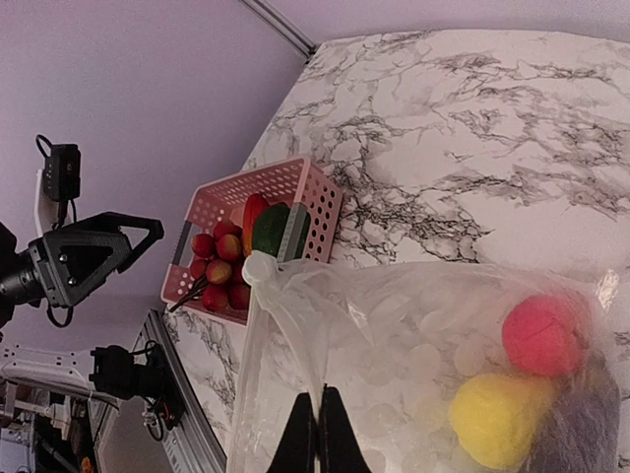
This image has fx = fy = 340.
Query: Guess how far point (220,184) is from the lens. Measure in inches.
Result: 21.4 in
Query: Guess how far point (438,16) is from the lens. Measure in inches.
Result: 16.4 in
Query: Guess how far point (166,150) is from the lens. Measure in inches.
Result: 25.7 in
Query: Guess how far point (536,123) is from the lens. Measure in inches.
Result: 11.1 in
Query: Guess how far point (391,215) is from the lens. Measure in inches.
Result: 14.8 in
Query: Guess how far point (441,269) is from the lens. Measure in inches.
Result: 12.1 in
